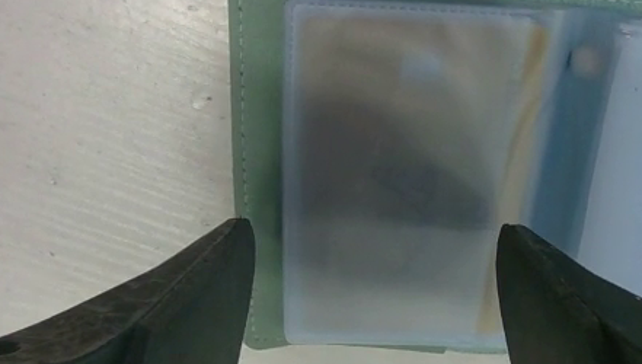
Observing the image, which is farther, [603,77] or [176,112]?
[176,112]

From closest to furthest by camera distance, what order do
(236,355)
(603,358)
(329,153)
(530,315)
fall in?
(603,358)
(530,315)
(236,355)
(329,153)

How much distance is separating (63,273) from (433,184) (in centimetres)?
10.6

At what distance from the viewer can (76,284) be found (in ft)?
0.612

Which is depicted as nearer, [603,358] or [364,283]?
[603,358]

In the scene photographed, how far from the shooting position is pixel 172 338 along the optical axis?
9.4 centimetres

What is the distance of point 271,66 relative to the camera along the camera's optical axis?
0.147 metres

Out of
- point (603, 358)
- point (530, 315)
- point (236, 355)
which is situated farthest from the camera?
point (236, 355)

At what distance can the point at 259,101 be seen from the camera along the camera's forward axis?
15.2 cm

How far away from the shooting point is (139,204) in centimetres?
17.2

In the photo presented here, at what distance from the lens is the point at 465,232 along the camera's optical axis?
161mm

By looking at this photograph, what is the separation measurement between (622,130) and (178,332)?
0.358 ft

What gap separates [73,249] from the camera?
181mm

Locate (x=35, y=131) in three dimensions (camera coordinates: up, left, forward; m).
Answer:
(0.013, 0.071, 0.165)

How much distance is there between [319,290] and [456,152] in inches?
2.10

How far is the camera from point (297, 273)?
17.0 cm

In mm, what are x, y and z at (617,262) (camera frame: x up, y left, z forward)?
(-21, -78, 159)

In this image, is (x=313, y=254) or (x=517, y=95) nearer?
(x=517, y=95)

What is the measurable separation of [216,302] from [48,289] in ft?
0.302

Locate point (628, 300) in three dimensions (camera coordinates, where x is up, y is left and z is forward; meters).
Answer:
(-0.018, -0.046, 0.091)

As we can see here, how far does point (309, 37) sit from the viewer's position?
14.2cm
